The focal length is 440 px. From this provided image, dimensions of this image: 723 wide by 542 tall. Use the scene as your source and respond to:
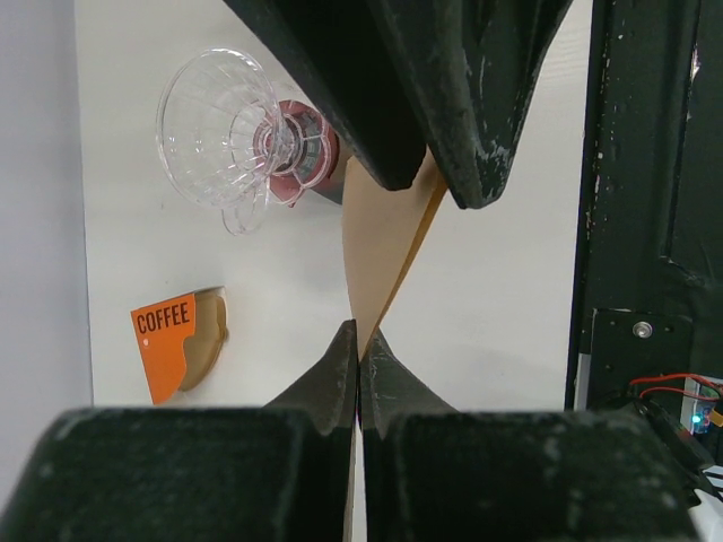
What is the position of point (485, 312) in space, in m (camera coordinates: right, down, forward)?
(0.118, 0.037, 0.434)

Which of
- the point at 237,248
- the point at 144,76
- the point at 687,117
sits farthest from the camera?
the point at 144,76

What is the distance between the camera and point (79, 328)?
716 millimetres

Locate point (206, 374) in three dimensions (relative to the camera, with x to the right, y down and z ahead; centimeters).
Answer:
(-21.4, 13.4, 59.0)

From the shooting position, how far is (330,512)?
60 mm

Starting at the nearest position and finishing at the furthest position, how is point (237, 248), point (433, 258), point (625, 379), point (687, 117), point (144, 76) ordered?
point (687, 117), point (625, 379), point (433, 258), point (237, 248), point (144, 76)

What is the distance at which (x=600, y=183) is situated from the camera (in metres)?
0.378

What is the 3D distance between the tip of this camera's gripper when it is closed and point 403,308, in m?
0.324

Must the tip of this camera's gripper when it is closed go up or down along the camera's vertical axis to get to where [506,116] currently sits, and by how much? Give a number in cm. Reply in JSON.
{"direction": "up", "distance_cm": 4.7}

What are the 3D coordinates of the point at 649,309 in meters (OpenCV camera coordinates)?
(0.240, 0.030, 0.371)

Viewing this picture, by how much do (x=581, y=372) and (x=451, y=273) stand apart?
14.9 centimetres

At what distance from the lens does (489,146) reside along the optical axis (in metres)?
0.080

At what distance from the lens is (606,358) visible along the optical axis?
1.273ft

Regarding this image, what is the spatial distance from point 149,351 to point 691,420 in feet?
1.924

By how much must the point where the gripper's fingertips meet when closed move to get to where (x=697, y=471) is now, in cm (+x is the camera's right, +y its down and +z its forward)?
(21.3, 10.8, 12.9)

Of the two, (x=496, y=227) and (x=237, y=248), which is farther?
(x=237, y=248)

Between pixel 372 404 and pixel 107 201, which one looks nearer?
pixel 372 404

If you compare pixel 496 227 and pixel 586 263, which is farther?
pixel 496 227

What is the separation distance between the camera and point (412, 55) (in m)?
0.063

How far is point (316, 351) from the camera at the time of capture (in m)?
0.521

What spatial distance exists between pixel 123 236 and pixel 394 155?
26.31 inches

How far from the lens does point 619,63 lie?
0.364m

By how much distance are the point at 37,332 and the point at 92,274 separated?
112 mm

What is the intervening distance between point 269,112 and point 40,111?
0.526 metres

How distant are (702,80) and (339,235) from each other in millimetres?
347

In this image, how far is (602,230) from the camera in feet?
1.250

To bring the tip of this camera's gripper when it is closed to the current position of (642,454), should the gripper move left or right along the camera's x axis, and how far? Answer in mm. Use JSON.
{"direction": "right", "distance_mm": 22}
